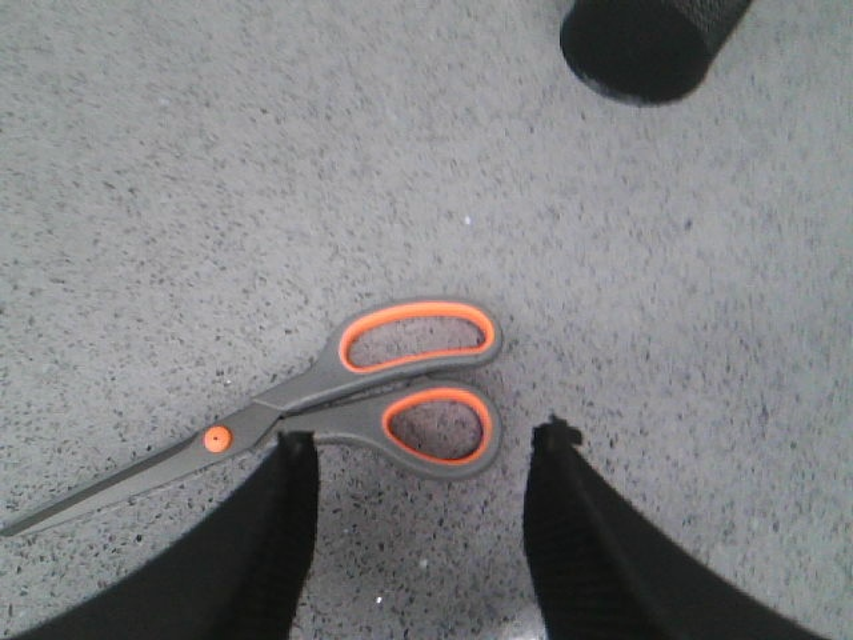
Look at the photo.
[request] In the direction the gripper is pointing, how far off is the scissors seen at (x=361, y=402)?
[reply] 133 millimetres
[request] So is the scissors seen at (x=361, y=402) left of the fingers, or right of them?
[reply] left
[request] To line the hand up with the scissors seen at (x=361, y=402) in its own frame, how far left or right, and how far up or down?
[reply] left: 24 millimetres and down: 60 millimetres
